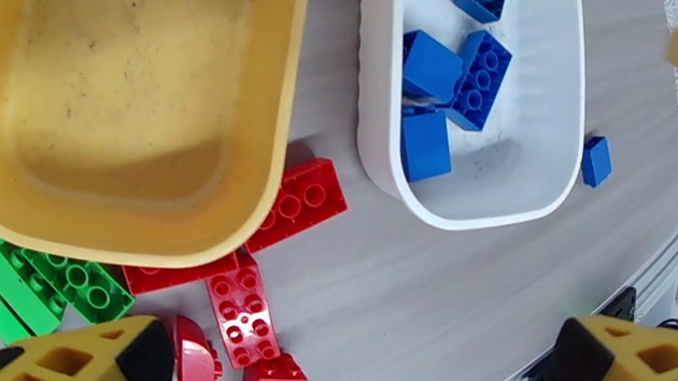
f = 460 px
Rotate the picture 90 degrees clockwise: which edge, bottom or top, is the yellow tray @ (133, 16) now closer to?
top
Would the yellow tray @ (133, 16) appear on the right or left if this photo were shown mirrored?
right
